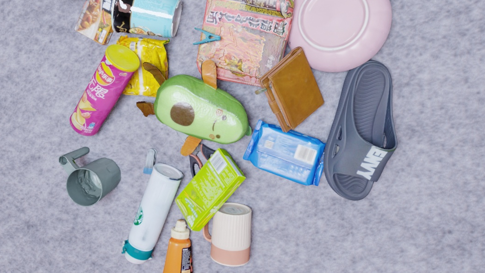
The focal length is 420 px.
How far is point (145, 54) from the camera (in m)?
0.864
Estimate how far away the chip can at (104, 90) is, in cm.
87.6
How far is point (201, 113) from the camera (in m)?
0.791
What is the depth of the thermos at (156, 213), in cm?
92.7
